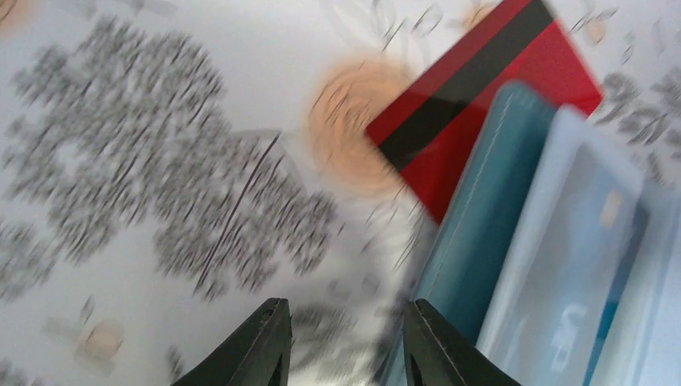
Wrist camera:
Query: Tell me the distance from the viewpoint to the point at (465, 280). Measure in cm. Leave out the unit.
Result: 10.5
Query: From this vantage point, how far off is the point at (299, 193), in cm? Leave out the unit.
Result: 10.0
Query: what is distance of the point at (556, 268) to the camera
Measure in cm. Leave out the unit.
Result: 10.4
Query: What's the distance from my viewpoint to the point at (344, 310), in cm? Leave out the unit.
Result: 10.4
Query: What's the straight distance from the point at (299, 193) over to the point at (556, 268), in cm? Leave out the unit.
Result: 8.0
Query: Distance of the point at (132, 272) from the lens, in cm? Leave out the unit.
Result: 8.8
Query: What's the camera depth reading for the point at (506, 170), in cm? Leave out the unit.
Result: 10.3
